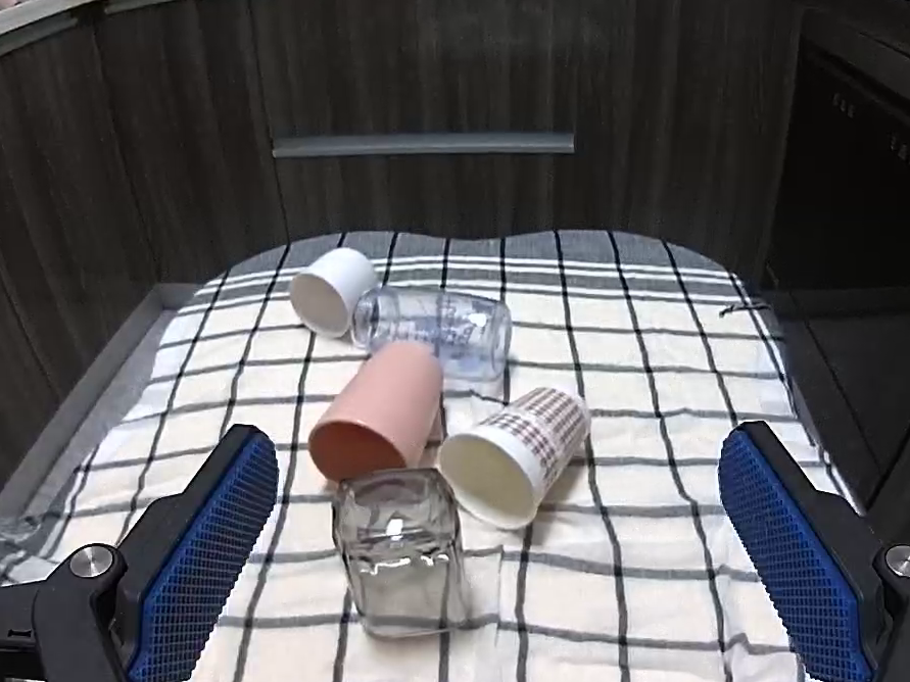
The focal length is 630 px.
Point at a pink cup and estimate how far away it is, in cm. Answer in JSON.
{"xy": [377, 412], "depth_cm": 39.6}
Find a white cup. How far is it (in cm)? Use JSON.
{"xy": [333, 290], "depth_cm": 54.9}
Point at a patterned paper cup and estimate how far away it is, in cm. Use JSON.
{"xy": [515, 458], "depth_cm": 36.3}
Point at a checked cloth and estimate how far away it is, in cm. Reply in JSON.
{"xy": [591, 632], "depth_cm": 32.2}
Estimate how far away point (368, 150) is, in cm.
120.1
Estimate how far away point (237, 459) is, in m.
0.098
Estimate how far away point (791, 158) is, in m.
1.084
